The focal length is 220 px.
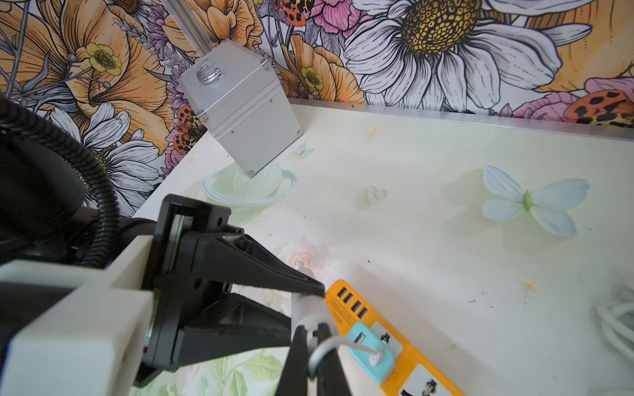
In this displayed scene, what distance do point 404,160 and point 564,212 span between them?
0.20 metres

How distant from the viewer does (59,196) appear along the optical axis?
0.12 meters

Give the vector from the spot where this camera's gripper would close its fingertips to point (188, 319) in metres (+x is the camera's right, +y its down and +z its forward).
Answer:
(-0.073, 0.012, 0.036)

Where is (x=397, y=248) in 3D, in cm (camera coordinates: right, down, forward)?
(12.3, 5.6, 31.5)

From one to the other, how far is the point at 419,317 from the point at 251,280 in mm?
230

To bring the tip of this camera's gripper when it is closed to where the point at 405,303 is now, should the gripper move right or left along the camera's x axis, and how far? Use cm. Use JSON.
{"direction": "right", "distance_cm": 11.7}

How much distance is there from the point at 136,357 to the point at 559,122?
53.0cm

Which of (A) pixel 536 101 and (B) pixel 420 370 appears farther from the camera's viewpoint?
(A) pixel 536 101

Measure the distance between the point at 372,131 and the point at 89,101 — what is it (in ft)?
2.17

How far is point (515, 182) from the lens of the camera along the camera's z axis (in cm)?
30.1

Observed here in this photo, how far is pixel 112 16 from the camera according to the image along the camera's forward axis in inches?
20.35

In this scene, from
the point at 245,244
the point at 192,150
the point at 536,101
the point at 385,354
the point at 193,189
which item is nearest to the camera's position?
the point at 245,244

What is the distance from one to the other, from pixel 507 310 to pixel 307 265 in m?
0.25

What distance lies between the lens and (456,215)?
30.9cm

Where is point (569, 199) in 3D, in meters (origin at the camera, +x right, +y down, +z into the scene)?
(0.315, -0.009, 0.271)

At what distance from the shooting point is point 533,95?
33.2cm

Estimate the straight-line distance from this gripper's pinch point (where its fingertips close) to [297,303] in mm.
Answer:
43

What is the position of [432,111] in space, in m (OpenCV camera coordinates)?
(0.234, -0.173, 0.430)

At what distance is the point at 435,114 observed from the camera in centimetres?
41.7

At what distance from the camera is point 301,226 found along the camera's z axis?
39.4 centimetres

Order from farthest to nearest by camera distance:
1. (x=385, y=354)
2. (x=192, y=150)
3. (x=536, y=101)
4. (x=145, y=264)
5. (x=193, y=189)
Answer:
(x=192, y=150) → (x=193, y=189) → (x=536, y=101) → (x=385, y=354) → (x=145, y=264)

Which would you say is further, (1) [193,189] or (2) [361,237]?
(1) [193,189]

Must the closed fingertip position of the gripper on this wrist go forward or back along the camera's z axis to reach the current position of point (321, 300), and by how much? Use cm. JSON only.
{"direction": "forward", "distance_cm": 4.4}

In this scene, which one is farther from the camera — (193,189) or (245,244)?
(193,189)

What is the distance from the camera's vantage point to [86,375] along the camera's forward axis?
0.05 m

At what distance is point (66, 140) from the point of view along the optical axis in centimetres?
10.9

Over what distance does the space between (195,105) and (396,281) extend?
442 millimetres
